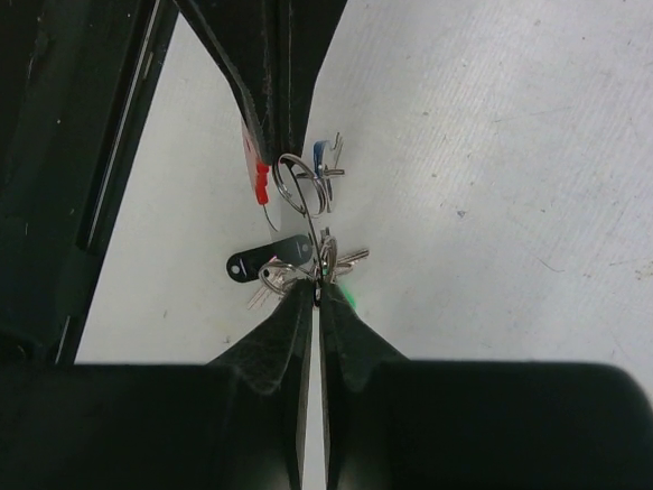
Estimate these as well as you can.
Guess how far the spot at pixel (343, 6) is from the lens.
(A) 6 centimetres (B) 10 centimetres (C) 4 centimetres (D) 3 centimetres
(B)
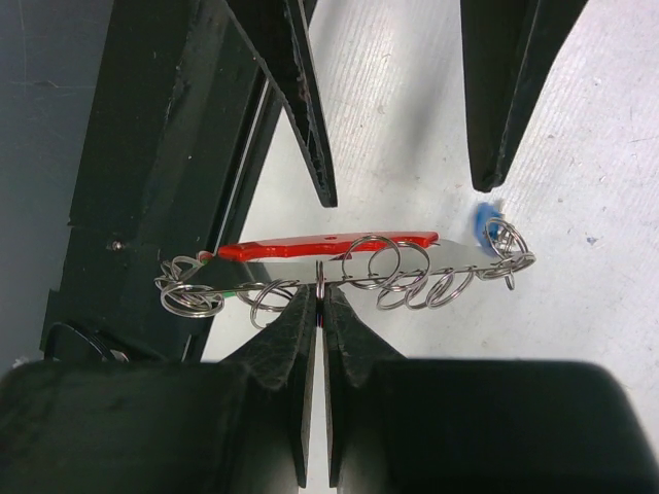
Guess how far the spot at pixel (551, 100) is from the lens.
(A) 14 centimetres (B) 8 centimetres (C) 5 centimetres (D) 24 centimetres
(D)
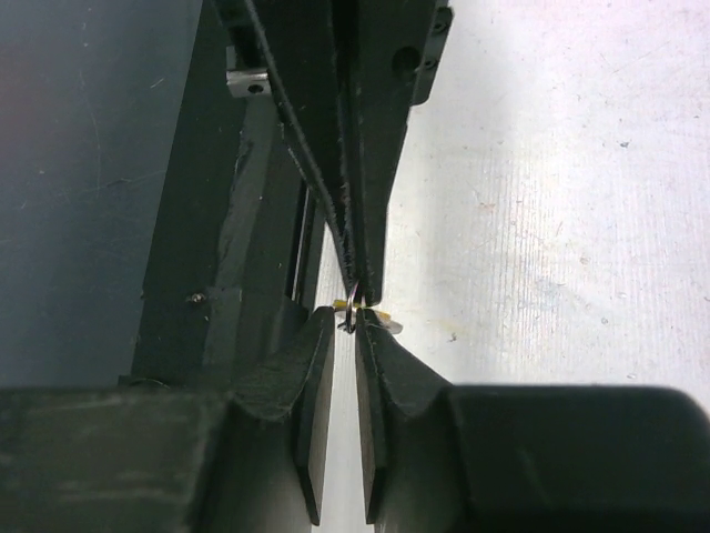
Guess how far the spot at pixel (279, 340) is from the lens.
(A) 4 centimetres (B) 17 centimetres (C) 34 centimetres (D) 8 centimetres
(C)
